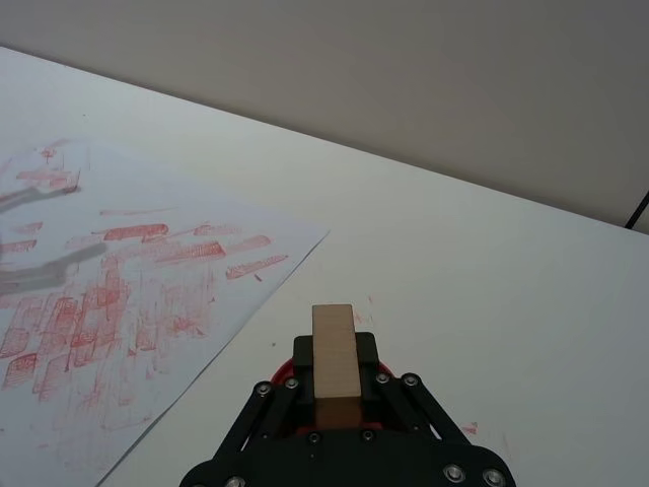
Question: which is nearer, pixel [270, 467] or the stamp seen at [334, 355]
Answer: pixel [270, 467]

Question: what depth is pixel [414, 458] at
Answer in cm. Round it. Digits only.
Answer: 10

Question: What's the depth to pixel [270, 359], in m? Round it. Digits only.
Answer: 0.20

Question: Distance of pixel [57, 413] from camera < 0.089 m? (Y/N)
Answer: N

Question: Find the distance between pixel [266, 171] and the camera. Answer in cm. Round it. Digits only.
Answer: 33

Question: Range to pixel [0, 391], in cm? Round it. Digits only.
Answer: 18

